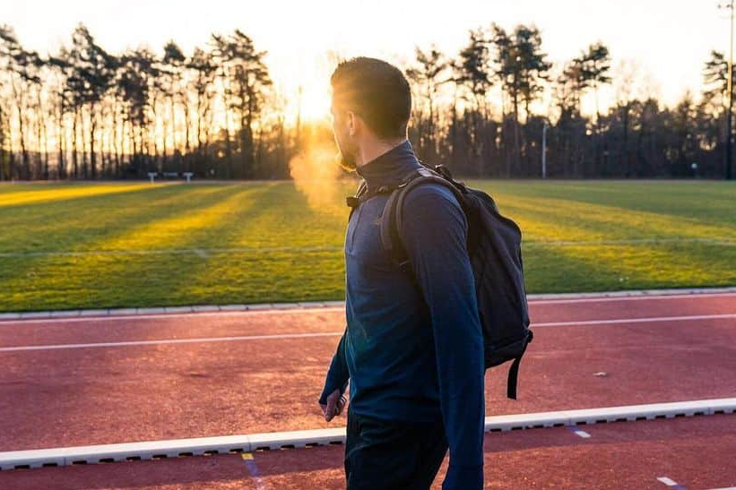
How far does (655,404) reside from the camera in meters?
7.14

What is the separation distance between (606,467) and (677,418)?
148cm

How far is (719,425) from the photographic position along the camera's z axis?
263 inches

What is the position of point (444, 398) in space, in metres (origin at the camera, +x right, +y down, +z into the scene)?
(0.23, 0.46, 2.43)

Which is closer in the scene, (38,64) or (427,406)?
(427,406)

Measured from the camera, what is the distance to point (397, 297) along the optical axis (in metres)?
2.61

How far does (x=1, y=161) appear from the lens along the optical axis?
69.3m

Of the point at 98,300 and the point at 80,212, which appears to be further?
the point at 80,212

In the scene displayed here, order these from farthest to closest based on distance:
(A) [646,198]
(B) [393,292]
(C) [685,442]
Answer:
(A) [646,198] > (C) [685,442] > (B) [393,292]

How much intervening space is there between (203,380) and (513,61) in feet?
242

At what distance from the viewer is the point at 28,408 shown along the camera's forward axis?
6.84 meters

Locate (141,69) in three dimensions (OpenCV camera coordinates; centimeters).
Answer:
(-2088, -1619, 7253)

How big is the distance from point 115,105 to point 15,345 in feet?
223

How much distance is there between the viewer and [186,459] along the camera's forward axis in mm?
5729

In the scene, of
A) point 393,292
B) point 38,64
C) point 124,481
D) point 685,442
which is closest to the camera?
point 393,292

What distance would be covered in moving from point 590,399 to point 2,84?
71.7m

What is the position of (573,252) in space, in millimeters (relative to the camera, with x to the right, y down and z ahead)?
(4580, 156, 18131)

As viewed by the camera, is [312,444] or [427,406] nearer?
[427,406]

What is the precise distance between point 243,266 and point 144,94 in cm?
6152

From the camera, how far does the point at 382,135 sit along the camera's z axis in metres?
2.70

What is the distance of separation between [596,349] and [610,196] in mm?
32283

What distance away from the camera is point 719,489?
17.4 ft

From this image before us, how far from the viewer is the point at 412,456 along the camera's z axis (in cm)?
269
